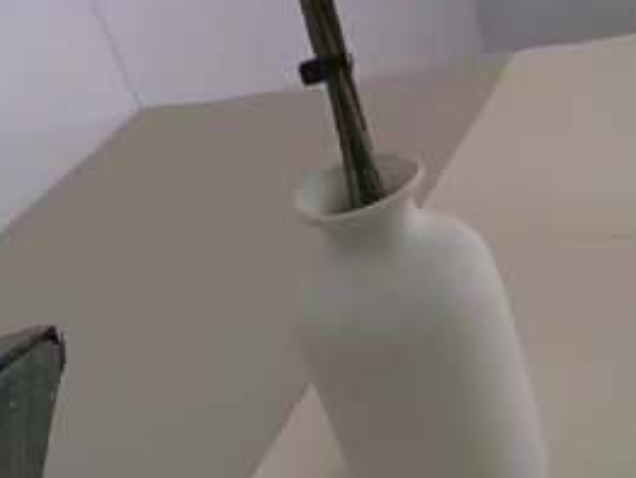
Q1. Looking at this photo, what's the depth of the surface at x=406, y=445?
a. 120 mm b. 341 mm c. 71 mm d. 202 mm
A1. b. 341 mm

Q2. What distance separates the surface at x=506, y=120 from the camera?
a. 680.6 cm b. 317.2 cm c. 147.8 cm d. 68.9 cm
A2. d. 68.9 cm

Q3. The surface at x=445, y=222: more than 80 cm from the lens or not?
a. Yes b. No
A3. b. No

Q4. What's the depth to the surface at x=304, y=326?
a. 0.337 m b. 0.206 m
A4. a. 0.337 m

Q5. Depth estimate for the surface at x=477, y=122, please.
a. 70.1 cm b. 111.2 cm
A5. a. 70.1 cm

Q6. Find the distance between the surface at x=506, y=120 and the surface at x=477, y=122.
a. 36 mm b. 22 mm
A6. b. 22 mm

